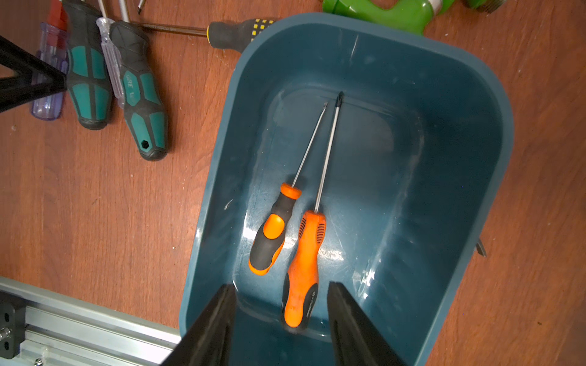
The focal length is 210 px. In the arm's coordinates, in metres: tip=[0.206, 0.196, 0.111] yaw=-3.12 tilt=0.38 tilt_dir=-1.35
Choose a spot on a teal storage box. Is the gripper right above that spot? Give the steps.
Teal storage box: at (422, 148)
Spot straight below the gripper: (295, 228)
Error right in the picture ≈ 0.105 m
Error up in the picture ≈ 0.070 m
Picture right, in the arm's axes = (cos(yaw), sin(yaw)) = (cos(-3.12), sin(-3.12)) = (-1.000, -0.022)
Picture up, in the arm's axes = (-sin(yaw), cos(yaw)) = (0.022, -1.000)
Move = error right * picture right + error up * picture up = 0.105 * (-1.000, -0.022) + 0.070 * (0.022, -1.000) = (-0.103, -0.072) m
Target = tip + move = (0.206, 0.196) + (-0.103, -0.072) = (0.103, 0.124) m
Length of the move = sqrt((-0.103)^2 + (-0.072)^2) = 0.126 m
Lined up (within 0.02 m)? 0.126 >= 0.02, so no
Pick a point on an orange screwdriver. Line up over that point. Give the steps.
Orange screwdriver: at (302, 277)
Spot straight below the gripper: (295, 228)
Error right in the picture ≈ 0.006 m
Error up in the picture ≈ -0.032 m
Picture right, in the arm's axes = (cos(yaw), sin(yaw)) = (cos(-3.12), sin(-3.12)) = (-1.000, -0.022)
Picture up, in the arm's axes = (-sin(yaw), cos(yaw)) = (0.022, -1.000)
Move = error right * picture right + error up * picture up = 0.006 * (-1.000, -0.022) + (-0.032) * (0.022, -1.000) = (-0.007, 0.032) m
Target = tip + move = (0.206, 0.196) + (-0.007, 0.032) = (0.199, 0.228) m
Length of the move = sqrt((-0.007)^2 + 0.032^2) = 0.033 m
Lined up already (within 0.02 m)? 0.033 >= 0.02, so no
